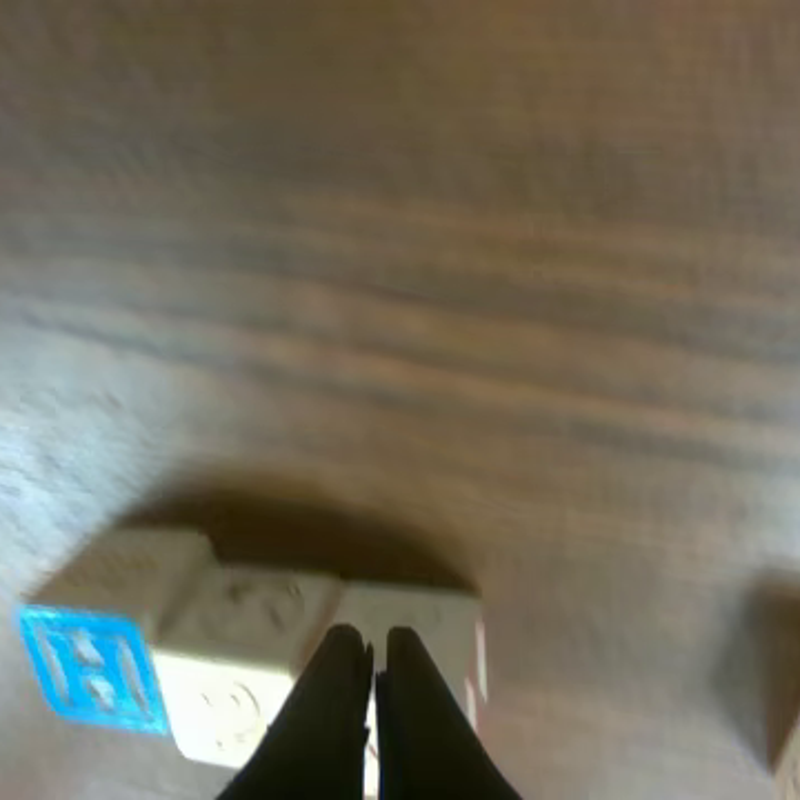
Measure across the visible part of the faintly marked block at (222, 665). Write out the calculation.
Actual size ≈ 3.8 cm
Edge pixels: (178, 743), (277, 572)
Apparent size = √((277 − 178)² + (743 − 572)²) = 198 px
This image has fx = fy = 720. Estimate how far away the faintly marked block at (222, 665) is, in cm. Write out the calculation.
Distance from the camera = focal length × actual size / apparent size = 720 × 3.8 / 198 = 13.8 cm
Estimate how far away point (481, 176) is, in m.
0.116
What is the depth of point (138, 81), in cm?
12.5
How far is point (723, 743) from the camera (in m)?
0.148
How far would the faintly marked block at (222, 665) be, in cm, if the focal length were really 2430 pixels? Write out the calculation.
Distance from the camera = focal length × actual size / apparent size = 2430 × 3.8 / 198 = 46.6 cm
